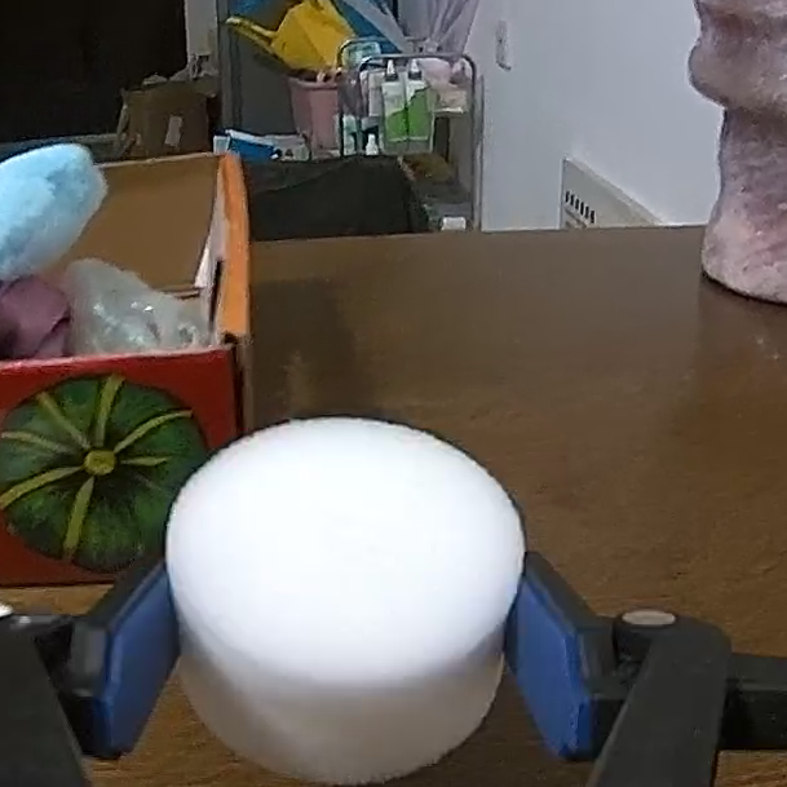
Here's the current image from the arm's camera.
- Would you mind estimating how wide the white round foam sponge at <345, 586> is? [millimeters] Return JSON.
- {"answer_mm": 47}
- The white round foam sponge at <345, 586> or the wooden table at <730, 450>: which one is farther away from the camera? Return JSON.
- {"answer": "wooden table"}
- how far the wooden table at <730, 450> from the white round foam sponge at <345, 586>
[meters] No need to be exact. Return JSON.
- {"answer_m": 0.24}
